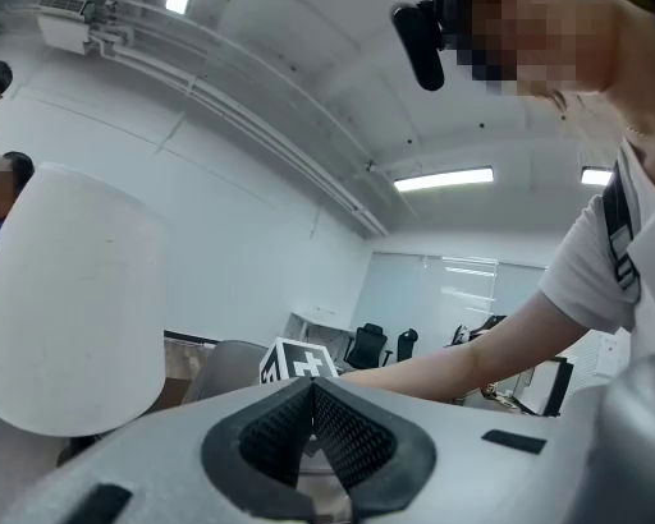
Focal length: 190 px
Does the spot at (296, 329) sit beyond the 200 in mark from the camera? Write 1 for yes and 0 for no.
0
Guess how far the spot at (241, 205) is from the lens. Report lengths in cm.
236.3 cm
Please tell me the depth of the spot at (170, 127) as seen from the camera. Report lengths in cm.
166.2 cm
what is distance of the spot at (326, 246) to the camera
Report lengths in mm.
3364 mm
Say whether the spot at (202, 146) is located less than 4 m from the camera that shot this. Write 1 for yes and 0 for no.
1
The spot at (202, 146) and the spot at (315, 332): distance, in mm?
3166 mm
